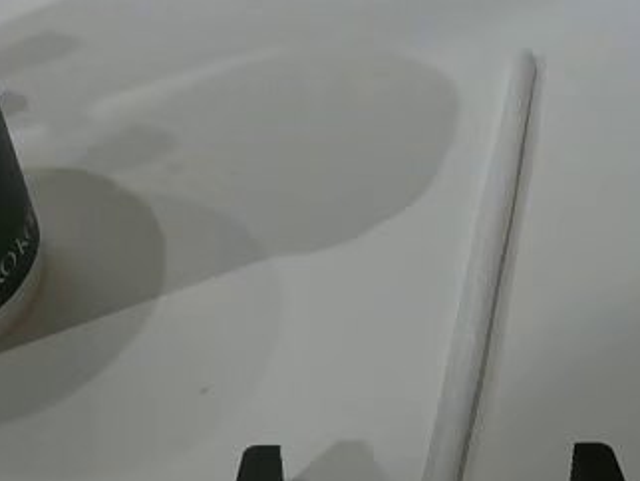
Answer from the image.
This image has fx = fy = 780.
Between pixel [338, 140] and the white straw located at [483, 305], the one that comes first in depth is the white straw located at [483, 305].
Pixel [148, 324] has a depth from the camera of 21.7 cm.
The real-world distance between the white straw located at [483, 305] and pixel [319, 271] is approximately 4.8 cm.
